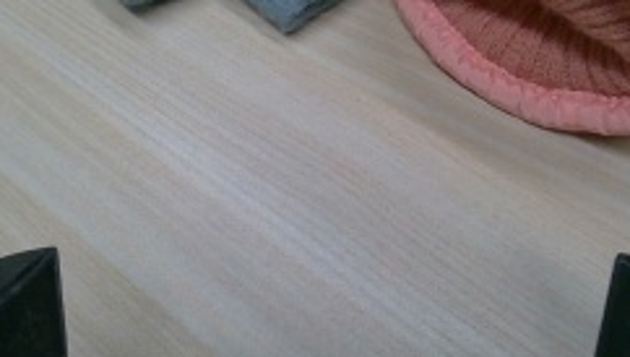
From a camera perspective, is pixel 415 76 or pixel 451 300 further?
pixel 415 76

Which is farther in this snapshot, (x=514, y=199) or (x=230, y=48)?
(x=230, y=48)

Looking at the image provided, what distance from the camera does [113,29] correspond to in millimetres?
171

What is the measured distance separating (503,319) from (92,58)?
0.131 meters

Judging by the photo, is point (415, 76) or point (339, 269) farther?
point (415, 76)

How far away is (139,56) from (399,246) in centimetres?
9.4

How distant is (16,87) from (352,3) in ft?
0.334

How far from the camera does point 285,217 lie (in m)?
0.135

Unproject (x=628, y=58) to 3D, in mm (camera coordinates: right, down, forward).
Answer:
(68, -26, 132)

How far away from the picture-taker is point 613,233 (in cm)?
13.5

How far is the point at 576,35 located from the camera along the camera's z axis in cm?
14.2

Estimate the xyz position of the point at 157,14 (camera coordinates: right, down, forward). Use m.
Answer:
(-0.049, -0.050, 0.175)

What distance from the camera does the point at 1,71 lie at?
0.529 feet

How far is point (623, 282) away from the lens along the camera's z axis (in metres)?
0.084

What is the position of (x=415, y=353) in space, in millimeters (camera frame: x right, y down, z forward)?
(21, 37, 117)

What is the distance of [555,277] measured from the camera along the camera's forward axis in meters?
0.128

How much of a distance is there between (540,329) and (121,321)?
0.090 metres

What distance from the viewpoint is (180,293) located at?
124 millimetres

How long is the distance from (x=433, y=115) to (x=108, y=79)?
0.091 m

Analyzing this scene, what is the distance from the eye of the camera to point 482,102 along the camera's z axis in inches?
6.16

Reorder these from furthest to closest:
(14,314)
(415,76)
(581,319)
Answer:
(415,76) → (581,319) → (14,314)

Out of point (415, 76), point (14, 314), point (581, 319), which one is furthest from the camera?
point (415, 76)

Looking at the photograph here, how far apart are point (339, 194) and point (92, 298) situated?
0.206 feet
